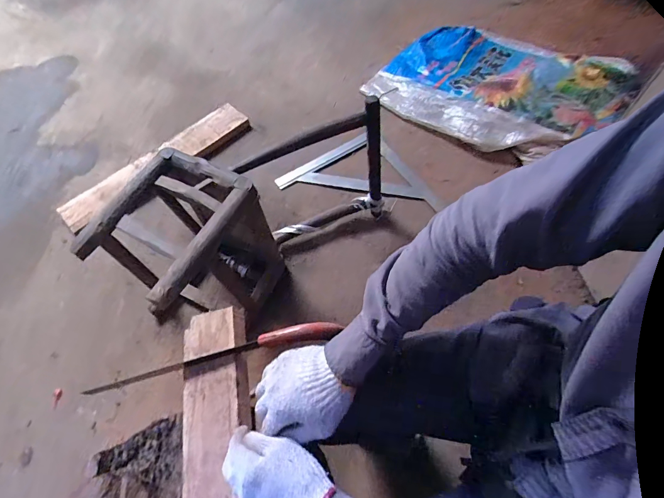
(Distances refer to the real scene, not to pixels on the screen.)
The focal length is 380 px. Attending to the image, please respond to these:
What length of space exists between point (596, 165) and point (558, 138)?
1.071m

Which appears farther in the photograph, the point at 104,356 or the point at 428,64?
the point at 428,64

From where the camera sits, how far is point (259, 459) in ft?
1.440

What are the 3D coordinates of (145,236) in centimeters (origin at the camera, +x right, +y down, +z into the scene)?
(-37.2, -2.4, 75.0)

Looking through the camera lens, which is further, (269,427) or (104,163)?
(104,163)

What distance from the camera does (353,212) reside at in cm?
112.8

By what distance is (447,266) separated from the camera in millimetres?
402

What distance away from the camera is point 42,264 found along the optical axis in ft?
3.603

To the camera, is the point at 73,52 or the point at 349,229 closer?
the point at 349,229

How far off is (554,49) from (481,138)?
601 millimetres

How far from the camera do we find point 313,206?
1214 millimetres

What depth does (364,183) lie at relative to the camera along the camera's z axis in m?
1.241

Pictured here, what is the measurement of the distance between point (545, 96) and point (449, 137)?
342 mm

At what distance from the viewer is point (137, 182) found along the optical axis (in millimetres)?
798

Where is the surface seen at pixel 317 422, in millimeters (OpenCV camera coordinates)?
(-18, 207, 450)

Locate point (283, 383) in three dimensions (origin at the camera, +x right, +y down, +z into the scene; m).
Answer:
(-0.060, 0.166, 0.462)

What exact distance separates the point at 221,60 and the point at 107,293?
958 mm

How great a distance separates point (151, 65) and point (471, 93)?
1.240 m

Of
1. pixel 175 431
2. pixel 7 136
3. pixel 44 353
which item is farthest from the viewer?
pixel 7 136

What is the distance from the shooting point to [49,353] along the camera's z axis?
92.6 centimetres

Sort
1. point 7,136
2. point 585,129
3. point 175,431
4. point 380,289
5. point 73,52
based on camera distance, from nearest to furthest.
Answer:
point 380,289, point 175,431, point 585,129, point 7,136, point 73,52

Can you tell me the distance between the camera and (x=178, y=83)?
1.536 meters

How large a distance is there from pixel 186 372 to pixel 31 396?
1.778 feet
